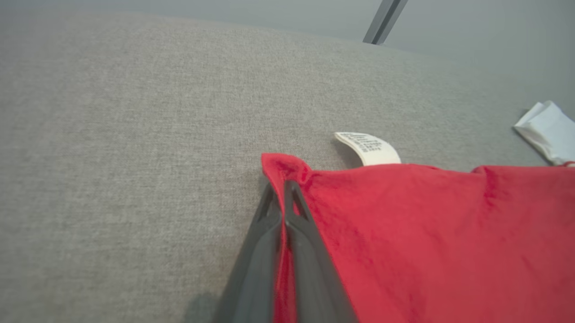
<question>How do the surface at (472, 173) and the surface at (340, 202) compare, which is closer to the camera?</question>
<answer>I'd say the surface at (340, 202).</answer>
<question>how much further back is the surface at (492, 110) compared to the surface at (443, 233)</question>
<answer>Approximately 0.106 m.</answer>
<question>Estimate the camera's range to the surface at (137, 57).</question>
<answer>0.149 m, roughly.</answer>
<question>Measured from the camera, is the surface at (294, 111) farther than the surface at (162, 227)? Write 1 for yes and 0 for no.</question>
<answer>1</answer>
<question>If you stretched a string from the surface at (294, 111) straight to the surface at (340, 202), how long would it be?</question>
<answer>Close to 0.070 m.</answer>
